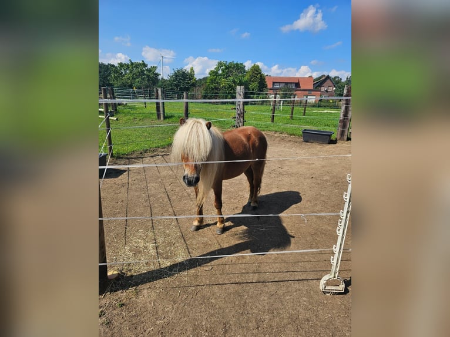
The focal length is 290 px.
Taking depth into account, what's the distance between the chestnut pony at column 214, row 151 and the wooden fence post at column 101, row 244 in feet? ~3.9 ft
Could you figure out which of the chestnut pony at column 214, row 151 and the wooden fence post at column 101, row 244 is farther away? the chestnut pony
